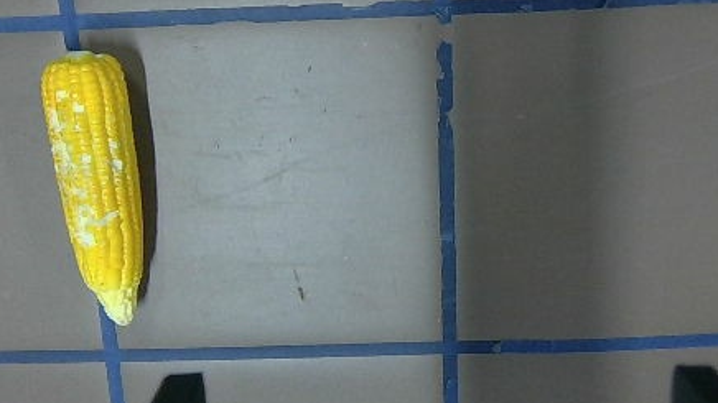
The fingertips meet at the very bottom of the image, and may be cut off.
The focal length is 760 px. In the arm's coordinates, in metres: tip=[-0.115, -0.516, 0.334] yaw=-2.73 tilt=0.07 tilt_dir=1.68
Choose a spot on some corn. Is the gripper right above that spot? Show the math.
Corn: pixel (84, 91)
Going straight down, the gripper lands at: (407, 108)
Gap right in the image ≈ -0.188 m
Gap up in the image ≈ 0.022 m
Image right, in the arm's axes = (cos(yaw), sin(yaw)) = (cos(-2.73), sin(-2.73)) = (-0.916, -0.400)
Image up, in the arm's axes = (-sin(yaw), cos(yaw)) = (0.400, -0.916)
Move = gap right × image right + gap up × image up = -0.188 × (-0.916, -0.400) + 0.022 × (0.400, -0.916) = (0.181, 0.055) m
Goal = tip + move = (-0.115, -0.516) + (0.181, 0.055) = (0.066, -0.461) m
Distance to move = √(0.181² + 0.055²) = 0.189 m
Lined up (within 0.02 m)? 0.189 ≥ 0.02, so no
